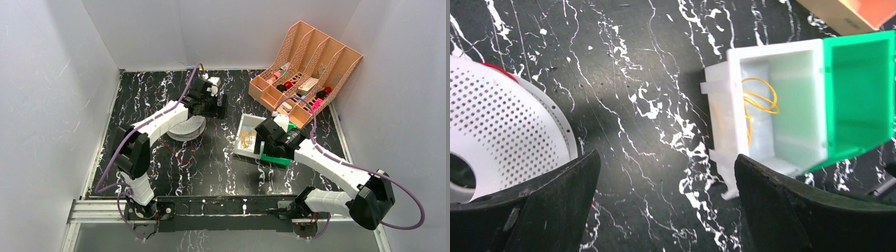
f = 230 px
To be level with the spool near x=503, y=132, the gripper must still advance 32 millimetres.
